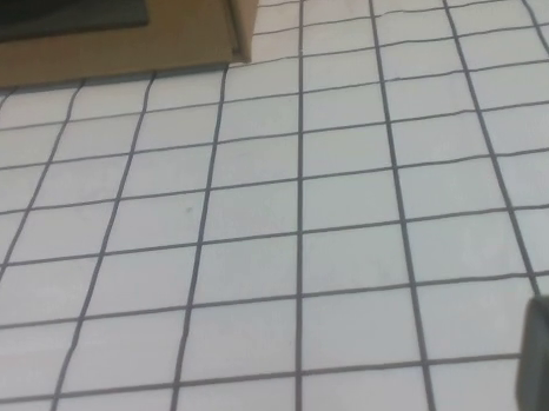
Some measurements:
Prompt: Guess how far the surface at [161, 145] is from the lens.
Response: Roughly 40.5 centimetres

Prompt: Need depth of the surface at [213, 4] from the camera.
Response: Roughly 42.7 centimetres

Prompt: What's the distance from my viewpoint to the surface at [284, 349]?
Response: Roughly 28.3 centimetres

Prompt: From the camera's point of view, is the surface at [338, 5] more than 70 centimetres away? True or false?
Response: False

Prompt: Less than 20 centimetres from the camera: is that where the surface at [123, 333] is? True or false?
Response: False

